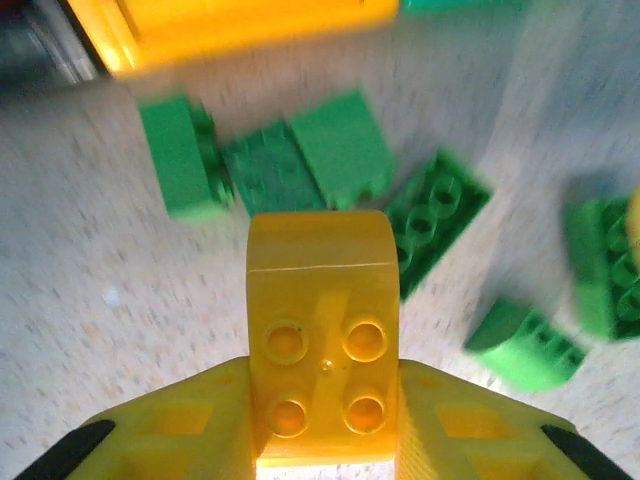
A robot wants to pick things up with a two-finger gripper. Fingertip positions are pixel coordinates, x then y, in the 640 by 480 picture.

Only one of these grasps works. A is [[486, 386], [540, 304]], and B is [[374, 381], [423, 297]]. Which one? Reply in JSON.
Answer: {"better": "A", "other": "misses"}

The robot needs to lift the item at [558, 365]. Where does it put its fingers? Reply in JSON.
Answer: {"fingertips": [[516, 279], [517, 406]]}

